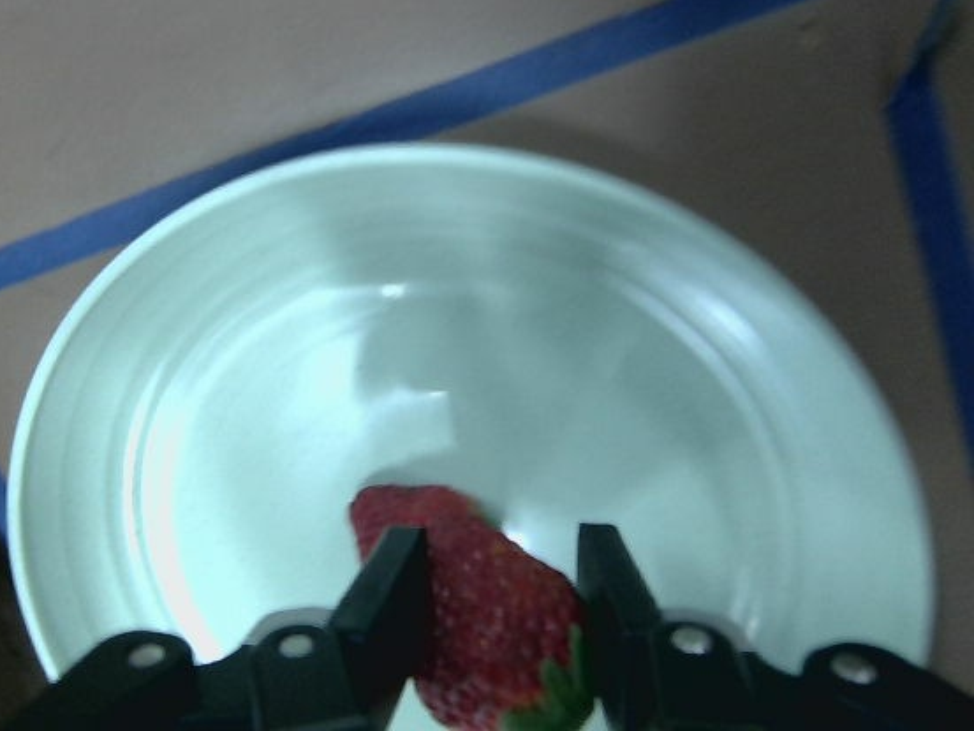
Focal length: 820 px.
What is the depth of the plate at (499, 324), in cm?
17.3
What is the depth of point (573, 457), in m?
0.187
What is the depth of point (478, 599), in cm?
13.3
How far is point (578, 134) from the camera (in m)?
0.174
